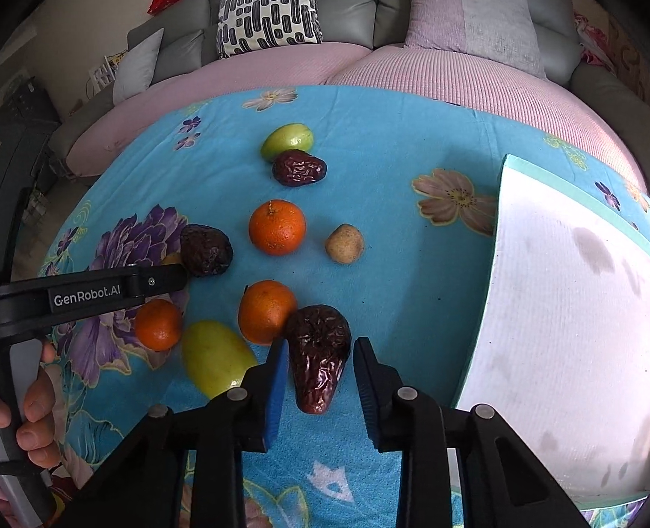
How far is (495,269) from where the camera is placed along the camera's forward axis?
146mm

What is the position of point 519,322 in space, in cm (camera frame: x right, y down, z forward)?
(12.0, 3.4, 12.5)

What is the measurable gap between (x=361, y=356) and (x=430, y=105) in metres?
0.32

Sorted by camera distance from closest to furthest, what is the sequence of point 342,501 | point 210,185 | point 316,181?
point 342,501, point 316,181, point 210,185

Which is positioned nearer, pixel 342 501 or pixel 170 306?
pixel 342 501

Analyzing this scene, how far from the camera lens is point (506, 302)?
134mm

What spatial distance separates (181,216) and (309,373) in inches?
7.52

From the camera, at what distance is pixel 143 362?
14.6cm

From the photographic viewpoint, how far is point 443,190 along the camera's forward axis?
19.5 centimetres

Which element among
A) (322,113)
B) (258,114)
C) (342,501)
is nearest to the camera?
(342,501)

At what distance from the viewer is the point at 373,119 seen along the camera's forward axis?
0.862 ft

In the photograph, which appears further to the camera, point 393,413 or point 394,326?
point 394,326

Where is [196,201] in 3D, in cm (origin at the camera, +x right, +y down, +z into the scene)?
(-12.3, -6.2, 22.7)

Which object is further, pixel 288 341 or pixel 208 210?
pixel 208 210

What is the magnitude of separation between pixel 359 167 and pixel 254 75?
1.530 ft

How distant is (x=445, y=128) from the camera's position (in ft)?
0.80

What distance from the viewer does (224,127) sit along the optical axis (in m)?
0.31

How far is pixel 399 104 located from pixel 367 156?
0.416ft

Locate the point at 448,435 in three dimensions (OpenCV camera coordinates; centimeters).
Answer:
(3.8, 5.2, 6.1)

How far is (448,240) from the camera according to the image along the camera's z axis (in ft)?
0.55

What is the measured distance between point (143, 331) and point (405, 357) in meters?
0.16

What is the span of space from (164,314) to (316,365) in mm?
104

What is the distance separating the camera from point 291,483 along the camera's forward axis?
0.327ft
